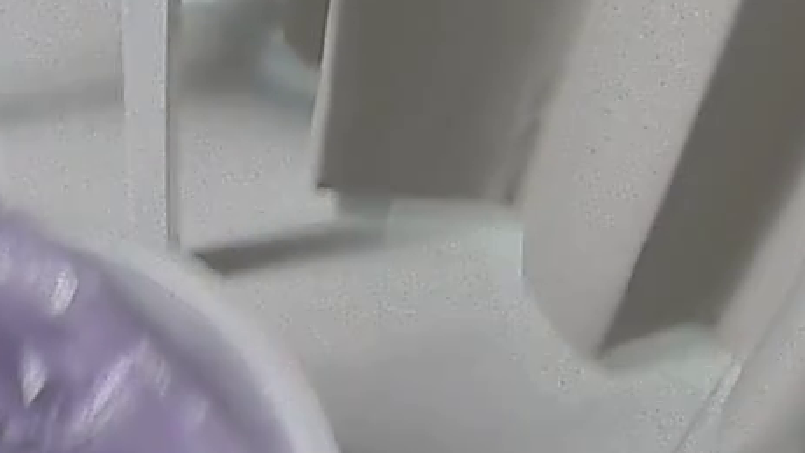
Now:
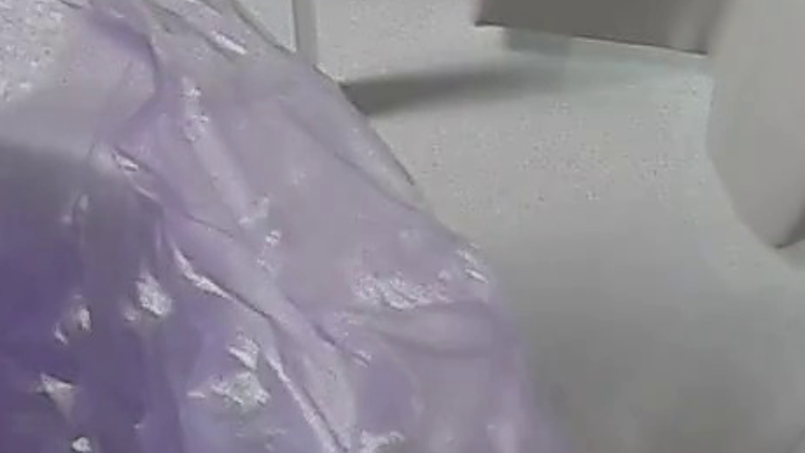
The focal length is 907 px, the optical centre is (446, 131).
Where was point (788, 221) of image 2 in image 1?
[599, 333]
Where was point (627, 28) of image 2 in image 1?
[446, 186]
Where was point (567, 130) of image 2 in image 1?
[401, 278]
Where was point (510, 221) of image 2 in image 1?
[361, 357]
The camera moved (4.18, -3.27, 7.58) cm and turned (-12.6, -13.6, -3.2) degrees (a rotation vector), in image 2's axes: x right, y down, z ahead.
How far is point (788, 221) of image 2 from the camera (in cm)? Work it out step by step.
Same point in image 1: (599, 333)
Lens distortion: too large to triangulate
Estimated depth: about 43.9 cm
